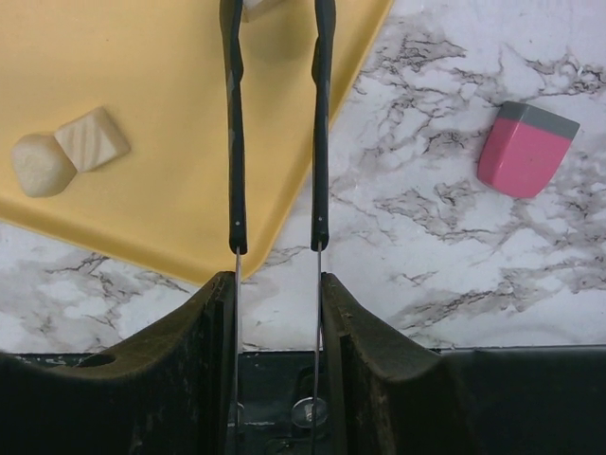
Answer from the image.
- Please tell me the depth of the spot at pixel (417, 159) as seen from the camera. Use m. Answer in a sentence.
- It's 0.258m away.
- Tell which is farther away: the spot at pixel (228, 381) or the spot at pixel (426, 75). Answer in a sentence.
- The spot at pixel (426, 75), it's more distant.
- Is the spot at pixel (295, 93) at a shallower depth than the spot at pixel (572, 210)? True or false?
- true
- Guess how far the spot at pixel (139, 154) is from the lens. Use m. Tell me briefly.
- About 0.225m.
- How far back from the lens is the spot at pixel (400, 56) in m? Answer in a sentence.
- I'd estimate 0.233m.
